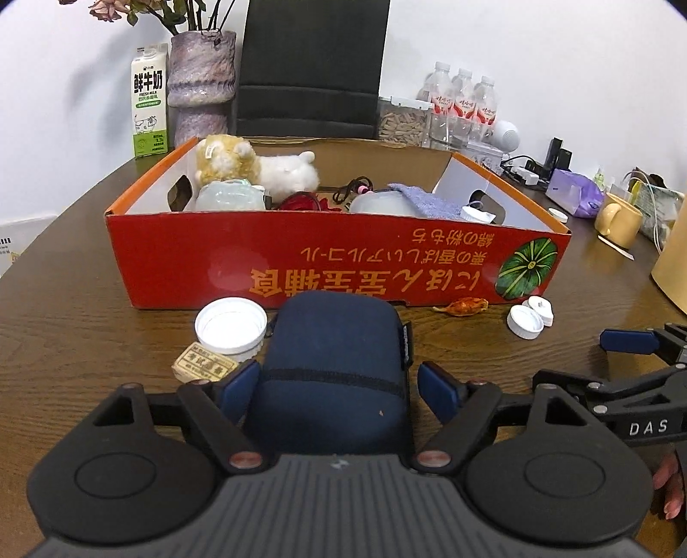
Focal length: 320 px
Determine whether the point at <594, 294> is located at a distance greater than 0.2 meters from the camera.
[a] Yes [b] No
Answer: [a]
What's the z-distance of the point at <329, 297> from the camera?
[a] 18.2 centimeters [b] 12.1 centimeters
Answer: [a]
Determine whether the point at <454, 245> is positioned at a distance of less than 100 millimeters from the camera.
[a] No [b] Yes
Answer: [a]
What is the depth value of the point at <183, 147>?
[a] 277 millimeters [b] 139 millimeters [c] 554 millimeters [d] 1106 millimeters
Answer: [a]
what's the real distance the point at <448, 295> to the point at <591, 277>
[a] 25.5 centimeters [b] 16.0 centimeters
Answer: [a]
